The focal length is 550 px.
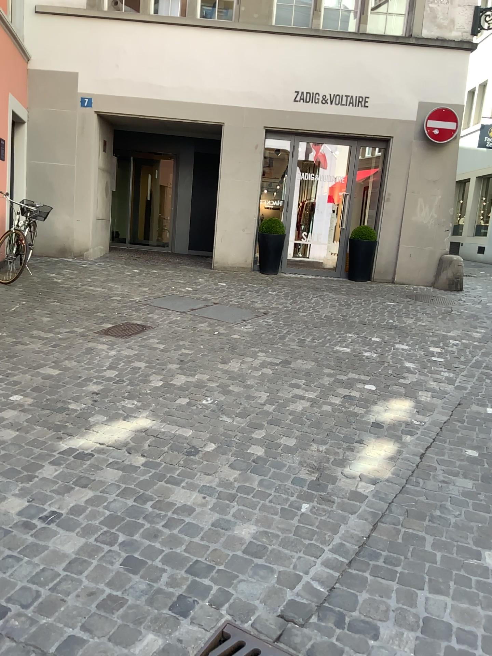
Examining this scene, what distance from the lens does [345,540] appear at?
7.50ft

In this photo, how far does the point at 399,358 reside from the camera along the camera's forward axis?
486cm

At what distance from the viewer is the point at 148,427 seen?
126 inches

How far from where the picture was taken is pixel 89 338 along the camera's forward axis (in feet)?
15.9

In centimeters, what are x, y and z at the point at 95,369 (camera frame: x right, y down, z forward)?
(-114, 32, 409)

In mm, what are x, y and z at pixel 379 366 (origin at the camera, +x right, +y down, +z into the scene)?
(1119, 342, 4621)

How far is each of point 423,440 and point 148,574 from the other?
6.22 feet

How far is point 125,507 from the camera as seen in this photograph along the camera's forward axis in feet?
7.91

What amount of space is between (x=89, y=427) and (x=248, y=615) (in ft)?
5.32

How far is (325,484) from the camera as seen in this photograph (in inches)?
107

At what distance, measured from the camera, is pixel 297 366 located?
4.50 metres

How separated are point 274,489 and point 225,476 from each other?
0.84ft

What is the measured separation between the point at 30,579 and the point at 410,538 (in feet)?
4.97

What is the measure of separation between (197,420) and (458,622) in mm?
1848

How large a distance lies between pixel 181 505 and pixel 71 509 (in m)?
0.48

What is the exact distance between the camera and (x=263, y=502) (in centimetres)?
252

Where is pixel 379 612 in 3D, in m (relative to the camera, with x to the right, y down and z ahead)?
(0.46, 1.00, 1.90)

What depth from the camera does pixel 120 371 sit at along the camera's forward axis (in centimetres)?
408
